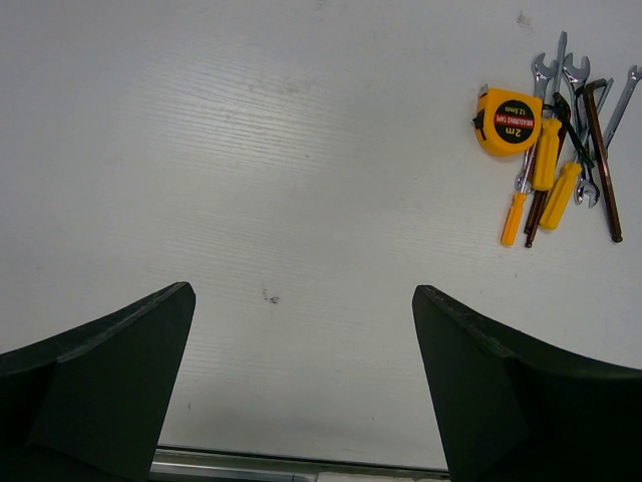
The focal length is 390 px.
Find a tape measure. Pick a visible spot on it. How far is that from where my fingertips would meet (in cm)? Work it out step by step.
Where the fingertips would meet: pixel (302, 292), depth: about 14.9 cm
Tape measure: pixel (507, 121), depth: about 34.9 cm
Ahead = object depth - fingertip depth = 34.9 - 14.9 = 20.0 cm
Right of the fingertips: about 17.6 cm
Down from the fingertips: about -13.0 cm
Straight-line distance = sqrt(ahead^2 + right^2 + down^2) = sqrt(20.0^2 + 17.6^2 + (-13.0)^2) = 29.6 cm
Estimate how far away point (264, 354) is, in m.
0.344
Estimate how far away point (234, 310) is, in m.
0.340
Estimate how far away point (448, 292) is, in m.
0.365
